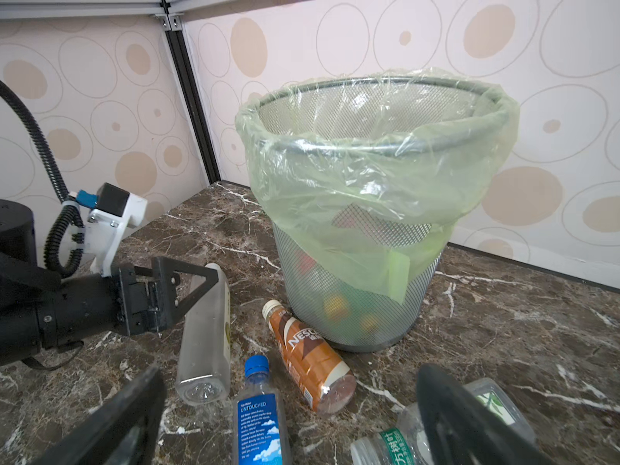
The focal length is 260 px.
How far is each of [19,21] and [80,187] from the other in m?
0.280

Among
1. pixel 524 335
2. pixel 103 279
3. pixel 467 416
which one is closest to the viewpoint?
pixel 467 416

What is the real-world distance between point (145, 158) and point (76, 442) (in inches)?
28.99

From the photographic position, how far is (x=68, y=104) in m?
0.489

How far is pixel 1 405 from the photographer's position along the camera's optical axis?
0.322 metres

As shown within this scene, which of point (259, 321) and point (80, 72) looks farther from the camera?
point (80, 72)

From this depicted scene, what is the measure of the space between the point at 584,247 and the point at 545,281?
0.087 m

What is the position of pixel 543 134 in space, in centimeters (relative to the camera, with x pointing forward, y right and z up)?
(41.6, 34.7, 13.8)

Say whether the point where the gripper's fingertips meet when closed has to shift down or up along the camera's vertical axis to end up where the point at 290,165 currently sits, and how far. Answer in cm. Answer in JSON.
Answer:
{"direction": "up", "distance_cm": 9.5}

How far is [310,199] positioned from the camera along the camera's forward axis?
184mm

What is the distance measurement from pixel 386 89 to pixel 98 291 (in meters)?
0.414

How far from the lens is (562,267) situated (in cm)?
49.1

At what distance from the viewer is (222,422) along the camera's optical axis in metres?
0.307

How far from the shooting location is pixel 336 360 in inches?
11.73

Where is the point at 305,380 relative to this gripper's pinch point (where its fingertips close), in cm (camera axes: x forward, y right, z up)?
(20.2, 0.2, -10.7)

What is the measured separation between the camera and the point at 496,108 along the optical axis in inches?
9.78

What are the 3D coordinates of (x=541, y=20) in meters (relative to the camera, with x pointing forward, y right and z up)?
(0.356, 0.296, 0.256)

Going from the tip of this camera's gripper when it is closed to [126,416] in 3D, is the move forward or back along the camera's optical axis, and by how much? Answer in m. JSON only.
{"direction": "back", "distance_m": 0.022}

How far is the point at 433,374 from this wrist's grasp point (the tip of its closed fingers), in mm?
49

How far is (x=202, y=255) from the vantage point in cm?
53.6

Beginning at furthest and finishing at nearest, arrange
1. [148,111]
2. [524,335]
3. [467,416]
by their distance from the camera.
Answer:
[148,111]
[524,335]
[467,416]

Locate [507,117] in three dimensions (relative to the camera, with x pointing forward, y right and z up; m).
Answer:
(0.209, 0.149, 0.082)

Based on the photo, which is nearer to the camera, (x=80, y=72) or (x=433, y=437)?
(x=433, y=437)

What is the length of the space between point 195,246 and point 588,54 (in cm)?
68.2

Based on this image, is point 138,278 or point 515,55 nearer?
point 138,278

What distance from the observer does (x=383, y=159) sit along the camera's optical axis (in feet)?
0.587

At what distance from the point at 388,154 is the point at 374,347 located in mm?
267
